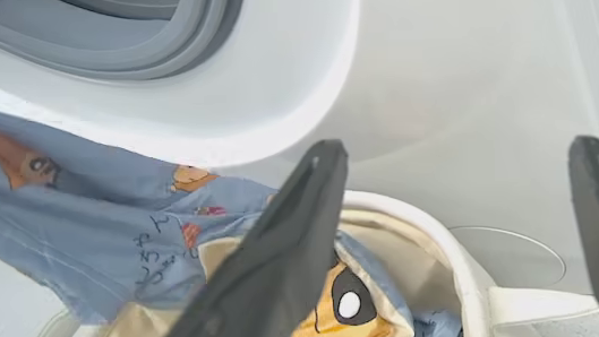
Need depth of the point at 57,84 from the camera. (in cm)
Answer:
51.0 centimetres
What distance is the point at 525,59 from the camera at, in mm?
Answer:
252 millimetres
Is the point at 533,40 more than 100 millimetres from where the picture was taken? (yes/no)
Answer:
yes
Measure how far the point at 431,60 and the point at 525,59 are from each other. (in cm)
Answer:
5.0 centimetres
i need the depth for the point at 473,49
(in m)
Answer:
0.261 metres
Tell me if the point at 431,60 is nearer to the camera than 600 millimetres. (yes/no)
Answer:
yes
